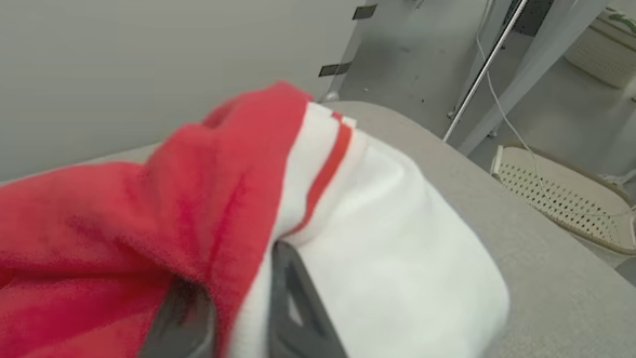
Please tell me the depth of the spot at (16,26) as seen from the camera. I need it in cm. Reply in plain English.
Along the camera's viewing axis, the spot at (16,26) is 47.0 centimeters out.

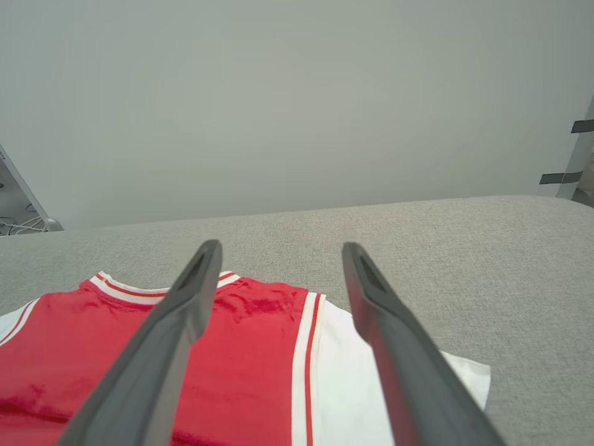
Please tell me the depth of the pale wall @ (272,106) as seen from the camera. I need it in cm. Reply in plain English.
Along the camera's viewing axis, the pale wall @ (272,106) is 53.9 centimeters out.

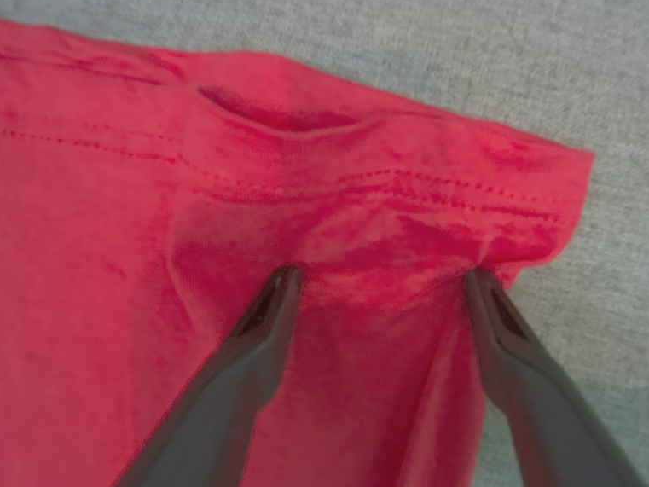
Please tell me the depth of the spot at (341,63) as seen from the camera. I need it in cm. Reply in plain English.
Along the camera's viewing axis, the spot at (341,63) is 11.2 centimeters out.

